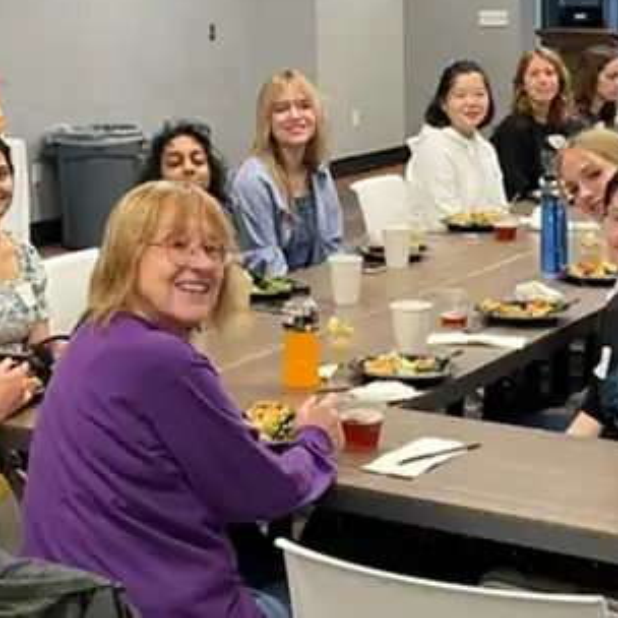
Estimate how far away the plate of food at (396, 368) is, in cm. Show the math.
Edge pixels: (352, 364), (449, 367)
Real span ~ 17.8 cm
Span in the image = sqrt((449 - 352)**2 + (367 - 364)**2) = 97 px
Focal length ~ 1790 px
Distance from the camera = focal length * real span / span in the image = 1790 * 17.8 / 97 = 328.5 cm
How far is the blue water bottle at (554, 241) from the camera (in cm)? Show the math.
Edge pixels: (554, 195), (554, 277)
Real span ~ 20.7 cm
Span in the image = 277 - 195 = 82 px
Distance from the camera = focal length * real span / span in the image = 1790 * 20.7 / 82 = 451.9 cm
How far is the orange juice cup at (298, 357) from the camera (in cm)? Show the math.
Edge pixels: (301, 330), (300, 392)
Real span ~ 11.1 cm
Span in the image = sqrt((301 - 300)**2 + (392 - 330)**2) = 62 px
Distance from the camera = focal length * real span / span in the image = 1790 * 11.1 / 62 = 320.5 cm
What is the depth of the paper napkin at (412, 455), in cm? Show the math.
Edge pixels: (361, 468), (477, 443)
Real span ~ 17.1 cm
Span in the image = sqrt((477 - 361)**2 + (468 - 443)**2) = 119 px
Distance from the camera = focal length * real span / span in the image = 1790 * 17.1 / 119 = 257.2 cm
